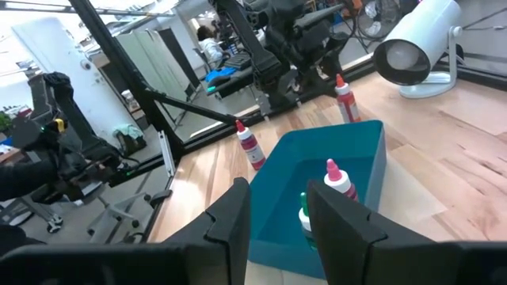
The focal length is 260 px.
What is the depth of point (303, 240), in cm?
36.4
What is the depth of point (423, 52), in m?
0.458
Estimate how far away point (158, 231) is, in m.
0.543
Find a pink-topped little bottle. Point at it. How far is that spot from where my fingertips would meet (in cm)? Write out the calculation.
Where the fingertips would meet: at (279, 188), depth ~ 10.9 cm
Pink-topped little bottle: at (337, 180), depth ~ 28.9 cm
Forward = object depth - fingertip depth = 28.9 - 10.9 = 18.0 cm
Right of the fingertips ~ 8.2 cm
Down from the fingertips ~ 2.3 cm
Straight-line distance = sqrt(forward**2 + right**2 + down**2) = sqrt(18.0**2 + 8.2**2 + 2.3**2) = 19.9 cm
